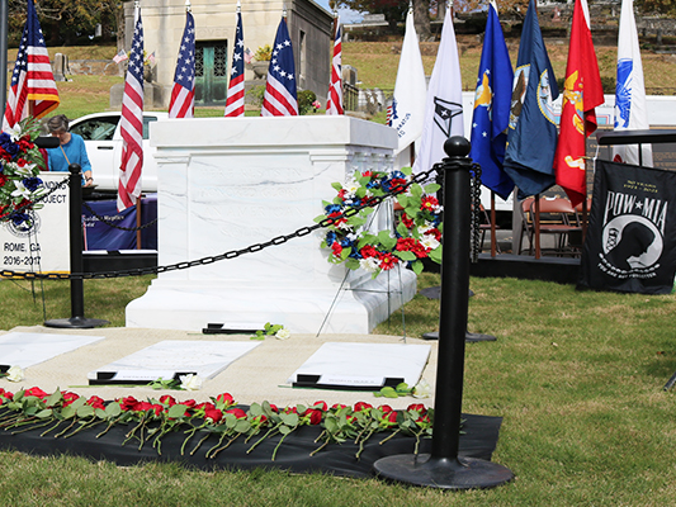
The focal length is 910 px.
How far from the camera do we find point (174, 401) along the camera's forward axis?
4.23 m

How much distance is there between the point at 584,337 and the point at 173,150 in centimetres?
347

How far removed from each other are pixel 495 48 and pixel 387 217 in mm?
3144

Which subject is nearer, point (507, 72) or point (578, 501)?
point (578, 501)

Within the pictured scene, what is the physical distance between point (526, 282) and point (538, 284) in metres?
0.27

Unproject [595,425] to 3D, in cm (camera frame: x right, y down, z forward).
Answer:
(118, 79, 436)

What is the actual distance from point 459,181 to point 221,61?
99.5ft

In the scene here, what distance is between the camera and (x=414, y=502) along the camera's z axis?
327cm

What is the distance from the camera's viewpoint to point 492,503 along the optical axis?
3306mm

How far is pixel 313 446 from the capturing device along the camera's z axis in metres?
3.88

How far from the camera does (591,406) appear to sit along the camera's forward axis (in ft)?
15.5

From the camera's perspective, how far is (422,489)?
135 inches

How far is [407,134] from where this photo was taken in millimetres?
12863

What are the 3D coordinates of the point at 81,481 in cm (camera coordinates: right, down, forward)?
(-98, 87, 337)

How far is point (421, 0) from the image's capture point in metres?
55.5

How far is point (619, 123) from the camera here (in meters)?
13.7

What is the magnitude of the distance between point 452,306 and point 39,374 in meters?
2.77

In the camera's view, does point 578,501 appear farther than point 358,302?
No

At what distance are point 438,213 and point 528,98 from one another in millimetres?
3460

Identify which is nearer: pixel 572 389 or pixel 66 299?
pixel 572 389

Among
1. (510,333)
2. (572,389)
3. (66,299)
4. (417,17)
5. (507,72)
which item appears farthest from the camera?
(417,17)

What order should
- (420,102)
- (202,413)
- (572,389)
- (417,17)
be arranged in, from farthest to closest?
(417,17) > (420,102) > (572,389) > (202,413)

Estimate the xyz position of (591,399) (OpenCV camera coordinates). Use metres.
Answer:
(1.30, 0.76, 4.87)
